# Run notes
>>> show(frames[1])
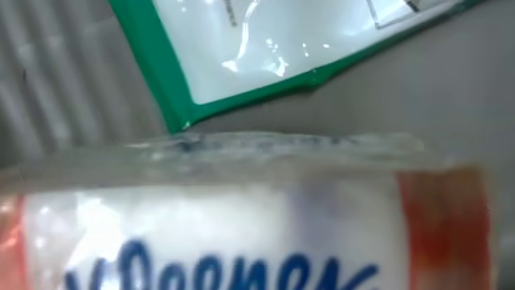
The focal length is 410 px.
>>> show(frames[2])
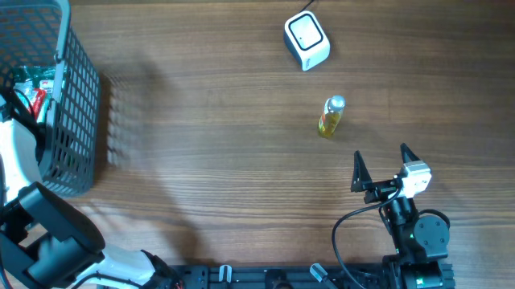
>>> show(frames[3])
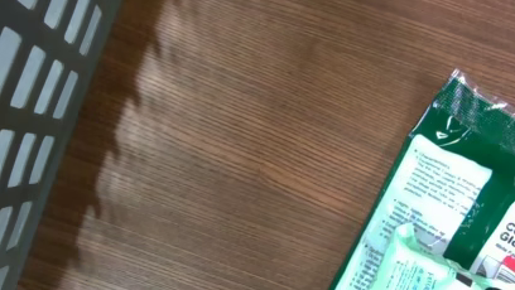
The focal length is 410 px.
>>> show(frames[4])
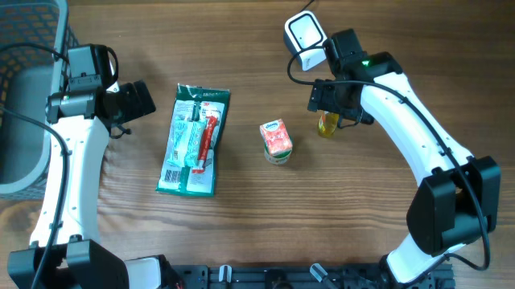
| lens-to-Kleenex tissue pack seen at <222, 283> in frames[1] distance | 0.052 m |
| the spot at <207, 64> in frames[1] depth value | 0.128 m |
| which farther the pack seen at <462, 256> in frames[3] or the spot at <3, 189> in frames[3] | The pack seen at <462, 256> in frames[3] |
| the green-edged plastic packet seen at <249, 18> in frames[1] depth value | 0.125 m |
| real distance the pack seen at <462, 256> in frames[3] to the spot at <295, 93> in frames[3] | 0.147 m |
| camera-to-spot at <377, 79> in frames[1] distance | 0.142 m |
